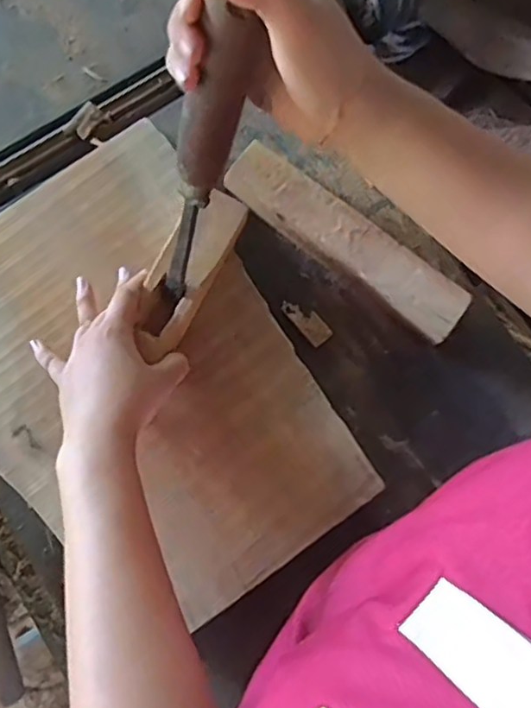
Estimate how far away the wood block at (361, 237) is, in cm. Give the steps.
Edge pixels: (234, 161), (458, 324)
Real span ≈ 22.6 cm
Span in pixels = √((458 − 234)² + (324 − 161)²) = 277 px
Focal length ≈ 630 px
Depth = focal length × real span ÷ span in pixels = 630 × 22.6 ÷ 277 = 51.4 cm
